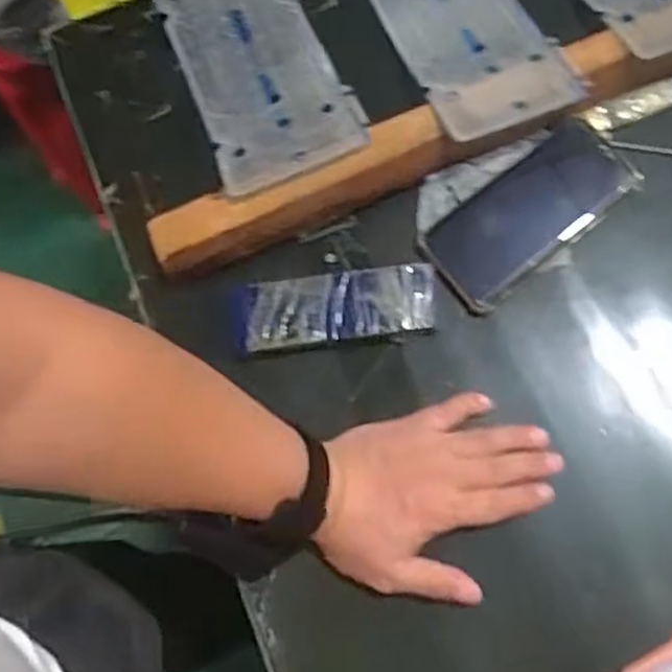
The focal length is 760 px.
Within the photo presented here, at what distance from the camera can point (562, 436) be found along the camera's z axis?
0.518 m

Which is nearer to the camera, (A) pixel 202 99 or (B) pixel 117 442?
(B) pixel 117 442

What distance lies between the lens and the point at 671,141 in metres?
0.525

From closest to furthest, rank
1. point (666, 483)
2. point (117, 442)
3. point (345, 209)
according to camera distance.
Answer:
point (117, 442)
point (666, 483)
point (345, 209)

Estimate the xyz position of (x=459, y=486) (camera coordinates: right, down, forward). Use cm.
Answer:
(8.0, 9.3, 49.4)

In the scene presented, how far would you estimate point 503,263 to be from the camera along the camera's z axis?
0.529 m

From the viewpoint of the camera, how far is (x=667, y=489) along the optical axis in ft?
1.633

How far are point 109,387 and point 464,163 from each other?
1.031ft

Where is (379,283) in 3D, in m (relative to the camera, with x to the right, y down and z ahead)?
(0.032, -0.038, 0.536)

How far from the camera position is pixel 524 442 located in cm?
50.3

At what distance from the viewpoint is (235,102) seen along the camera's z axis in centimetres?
59.5

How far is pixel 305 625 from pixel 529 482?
0.545 ft

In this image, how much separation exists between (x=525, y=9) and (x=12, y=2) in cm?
63.2

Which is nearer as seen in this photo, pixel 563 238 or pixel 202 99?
pixel 563 238

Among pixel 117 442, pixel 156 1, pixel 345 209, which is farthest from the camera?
pixel 156 1

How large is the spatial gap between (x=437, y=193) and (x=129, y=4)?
1.047 ft

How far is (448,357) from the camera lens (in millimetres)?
536

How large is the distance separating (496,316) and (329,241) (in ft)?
0.447

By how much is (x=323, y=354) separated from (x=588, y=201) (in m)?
0.221

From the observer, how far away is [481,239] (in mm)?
531

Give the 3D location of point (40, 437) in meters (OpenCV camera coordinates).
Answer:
(-0.114, 0.037, 0.338)

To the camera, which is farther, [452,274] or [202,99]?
[202,99]

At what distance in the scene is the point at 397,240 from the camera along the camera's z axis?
565 millimetres
